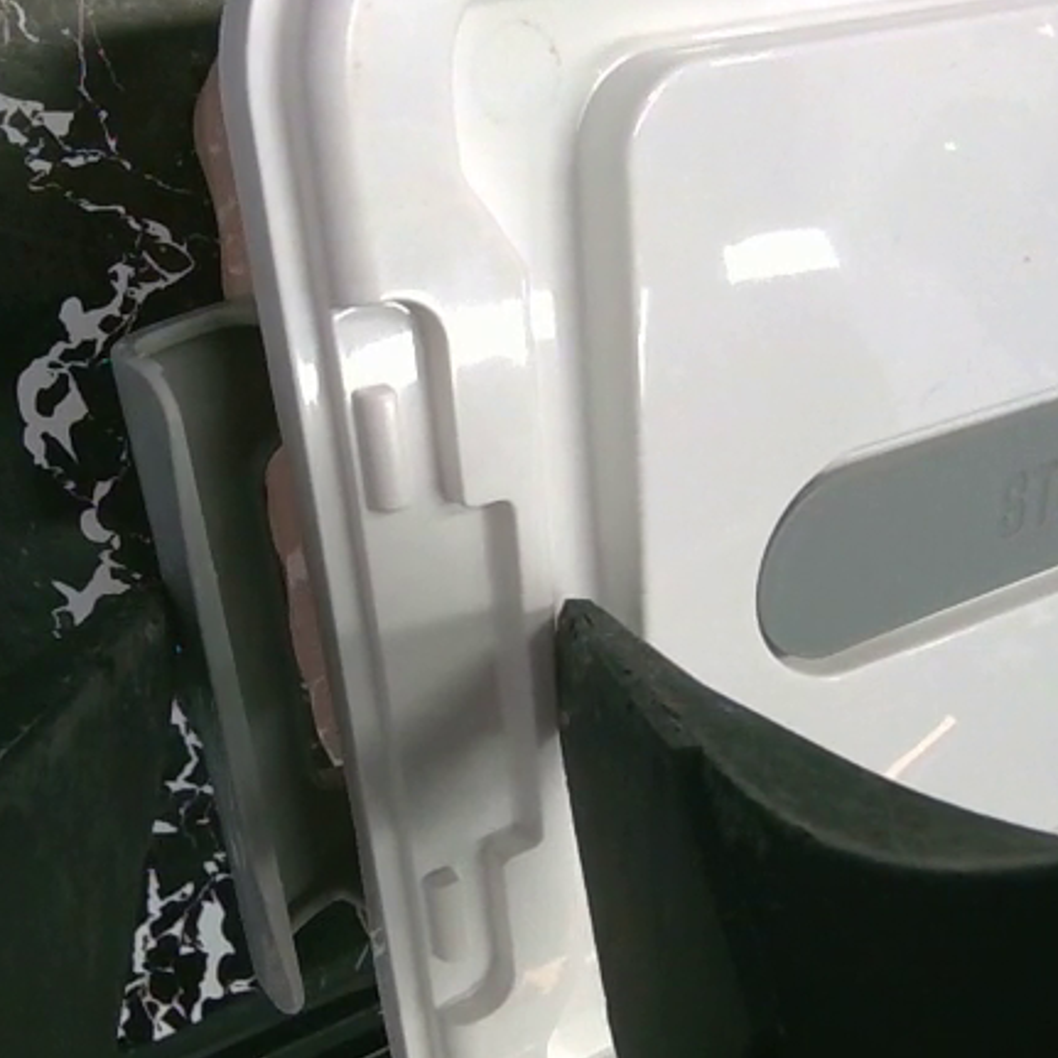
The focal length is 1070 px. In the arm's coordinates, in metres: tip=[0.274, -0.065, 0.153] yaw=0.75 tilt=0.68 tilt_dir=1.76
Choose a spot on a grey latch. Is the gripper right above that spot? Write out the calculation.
Grey latch: at (192, 366)
Going straight down, the gripper lands at: (361, 612)
Gap right in the picture ≈ -0.022 m
Gap up in the picture ≈ 0.037 m
Picture right, in the arm's axes = (cos(yaw), sin(yaw)) = (cos(0.75), sin(0.75)) = (0.732, 0.682)
Picture up, in the arm's axes = (-sin(yaw), cos(yaw)) = (-0.682, 0.732)
Move = gap right × picture right + gap up × picture up = -0.022 × (0.732, 0.682) + 0.037 × (-0.682, 0.732) = (-0.041, 0.012) m
New position = tip + move = (0.274, -0.065) + (-0.041, 0.012) = (0.233, -0.053) m
Length of the move = √((-0.041)² + 0.012²) = 0.043 m
Lined up (within 0.02 m)? 0.043 ≥ 0.02, so no
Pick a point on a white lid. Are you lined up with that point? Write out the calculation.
White lid: at (762, 180)
Going straight down, the gripper lands at: (361, 612)
Gap right in the picture ≈ 0.049 m
Gap up in the picture ≈ 0.058 m
Picture right, in the arm's axes = (cos(yaw), sin(yaw)) = (cos(0.75), sin(0.75)) = (0.732, 0.682)
Picture up, in the arm's axes = (-sin(yaw), cos(yaw)) = (-0.682, 0.732)
Move = gap right × picture right + gap up × picture up = 0.049 × (0.732, 0.682) + 0.058 × (-0.682, 0.732) = (-0.004, 0.076) m
New position = tip + move = (0.274, -0.065) + (-0.004, 0.076) = (0.270, 0.011) m
Length of the move = √((-0.004)² + 0.076²) = 0.076 m
Lined up (within 0.02 m)? 0.076 ≥ 0.02, so no
